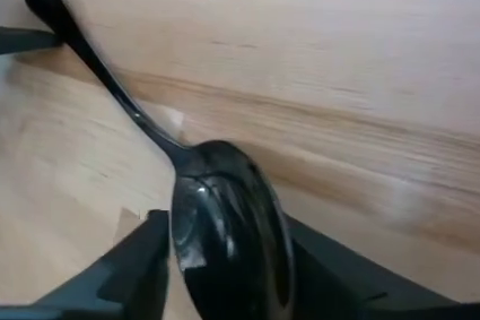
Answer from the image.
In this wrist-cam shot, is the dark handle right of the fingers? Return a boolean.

False

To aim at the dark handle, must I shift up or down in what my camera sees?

up

